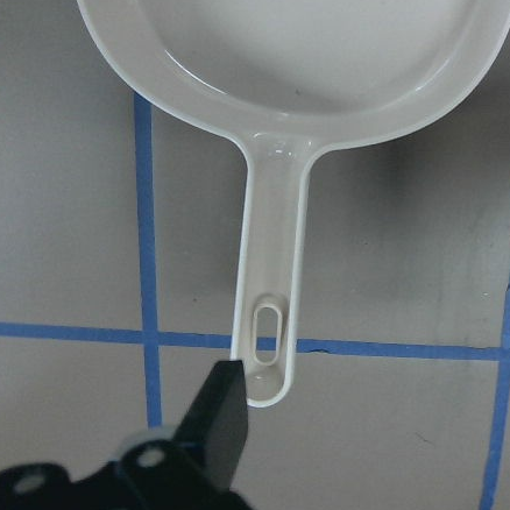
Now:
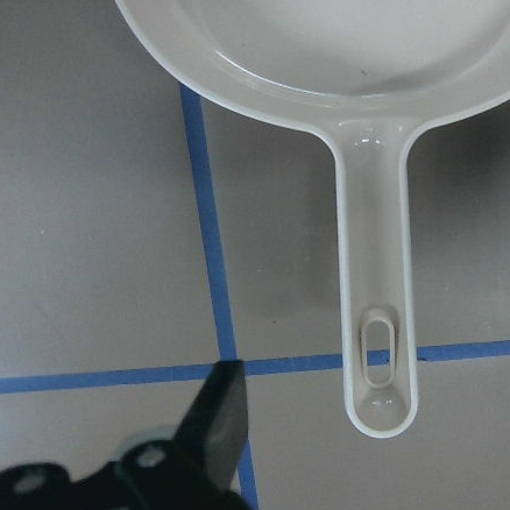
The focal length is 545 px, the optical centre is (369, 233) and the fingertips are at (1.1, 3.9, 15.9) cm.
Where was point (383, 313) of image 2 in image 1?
[275, 302]
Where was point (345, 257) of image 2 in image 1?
[244, 251]
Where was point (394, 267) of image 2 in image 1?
[289, 263]
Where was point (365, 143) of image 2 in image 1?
[278, 154]
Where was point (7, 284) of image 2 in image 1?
out of view
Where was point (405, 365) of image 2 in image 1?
[286, 346]
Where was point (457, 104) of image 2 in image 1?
[361, 132]
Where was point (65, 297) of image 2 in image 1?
[8, 252]
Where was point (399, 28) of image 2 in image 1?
[331, 58]
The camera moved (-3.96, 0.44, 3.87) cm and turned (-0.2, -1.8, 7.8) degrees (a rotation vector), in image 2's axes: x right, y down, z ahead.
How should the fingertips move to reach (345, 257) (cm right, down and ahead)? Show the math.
In image 1: (244, 251)
Lens distortion: small
Corrected for the turn = (244, 251) rotated by (0.2, 1.8, -7.8) degrees = (265, 265)
Shift in x = 265 − 345 = -80 px
Pixels from centre = 265 − 369 = -104 px
Depth = (focal length × move right − pixels from centre × move ahead) / shift = (545 × (-3.96) − (-104) × 3.87) / (-80) = (-2158.2 − (-402.48)) / (-80) = -1755.72 / (-80) = 21.9 cm
Right of the camera = (x − centre x) × depth / focal length = (345 − 369) × 21.9 / 545 = -1.0 cm
Down from the camera = (y − centre y) × depth / focal length = (257 − 233) × 21.9 / 545 = 1.0 cm
Offset = (right, down, depth) − fingertips = (-1.0, 1.0, 21.9) − (1.1, 3.9, 15.9) = (-2.1, -2.9, 6.0) cm
If I closed now, would that point be between the fingertips? no
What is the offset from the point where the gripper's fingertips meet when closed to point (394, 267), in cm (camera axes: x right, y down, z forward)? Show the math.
In image 1: (289, 263)
Lens distortion: small
Corrected for the turn = (289, 263) rotated by (0.2, 1.8, -7.8) degrees = (311, 270)
Shift in x = 311 − 394 = -83 px
Pixels from centre = 311 − 369 = -58 px
Depth = (focal length × move right − pixels from centre × move ahead) / shift = (545 × (-3.96) − (-58) × 3.87) / (-83) = (-2158.2 − (-224.46)) / (-83) = -1933.74 / (-83) = 23.3 cm
Right of the camera = (x − centre x) × depth / focal length = (394 − 369) × 23.3 / 545 = 1.1 cm
Down from the camera = (y − centre y) × depth / focal length = (267 − 233) × 23.3 / 545 = 1.5 cm
Offset = (right, down, depth) − fingertips = (1.1, 1.5, 23.3) − (1.1, 3.9, 15.9) = (0.0, -2.4, 7.4) cm
If I closed now, would that point be between the fingertips? no
